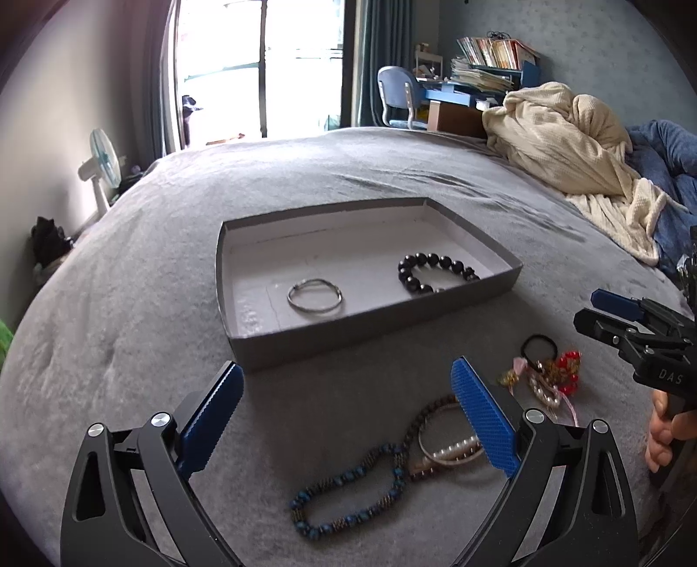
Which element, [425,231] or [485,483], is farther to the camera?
[425,231]

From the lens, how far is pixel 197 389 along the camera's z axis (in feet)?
0.52

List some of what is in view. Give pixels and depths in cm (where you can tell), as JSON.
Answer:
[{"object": "black bead bracelet", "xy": [436, 273]}, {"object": "grey tray", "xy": [279, 345], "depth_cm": 16.7}, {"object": "silver ring bracelet", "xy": [315, 295]}]

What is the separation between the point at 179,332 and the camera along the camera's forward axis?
19.6 cm

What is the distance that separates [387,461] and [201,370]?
142 millimetres

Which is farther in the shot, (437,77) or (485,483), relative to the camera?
(437,77)

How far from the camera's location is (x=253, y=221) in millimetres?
298

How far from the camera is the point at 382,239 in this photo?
334mm

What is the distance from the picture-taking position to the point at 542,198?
2.111 feet

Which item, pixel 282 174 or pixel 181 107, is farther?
pixel 181 107

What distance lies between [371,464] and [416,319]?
0.12 meters

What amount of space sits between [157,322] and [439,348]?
0.25 metres

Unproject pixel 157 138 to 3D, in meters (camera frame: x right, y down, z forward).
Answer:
(-1.629, -1.271, 1.584)

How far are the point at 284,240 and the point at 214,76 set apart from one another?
2.90 metres

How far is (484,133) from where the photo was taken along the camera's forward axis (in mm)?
1086

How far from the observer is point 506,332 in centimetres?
21.9

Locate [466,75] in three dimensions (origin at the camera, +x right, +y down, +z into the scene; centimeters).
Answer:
(62.6, -113.0, 98.9)

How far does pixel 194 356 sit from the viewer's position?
179 mm
